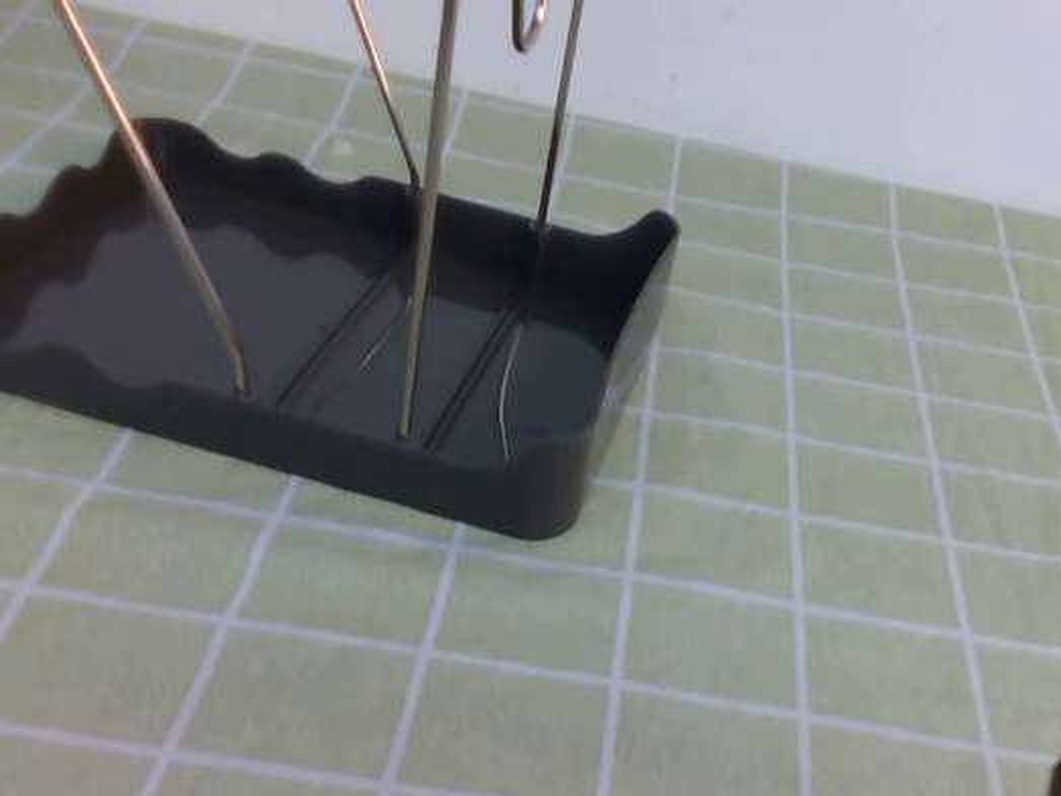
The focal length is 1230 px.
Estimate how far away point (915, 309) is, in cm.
48.7
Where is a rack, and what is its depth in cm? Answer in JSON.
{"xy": [303, 346], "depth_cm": 39.8}
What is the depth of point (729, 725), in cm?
31.0
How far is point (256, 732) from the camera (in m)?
0.28
